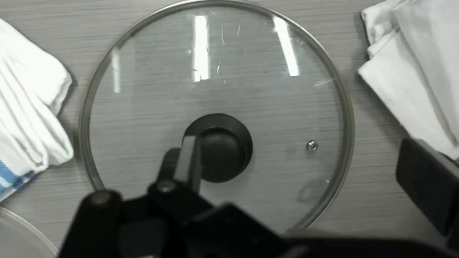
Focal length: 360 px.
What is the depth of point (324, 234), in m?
0.359
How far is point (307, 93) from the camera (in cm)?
32.8
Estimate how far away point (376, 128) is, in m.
0.335
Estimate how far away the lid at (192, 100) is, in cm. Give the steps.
Physical span ≈ 24.4 cm
Endpoints: (91, 79), (353, 135)
Span in pixels = √((353 - 91)² + (135 - 79)²) = 268 px
Distance from the camera = focal length · physical span / span in pixels = 360 · 24.4 / 268 = 32.8 cm
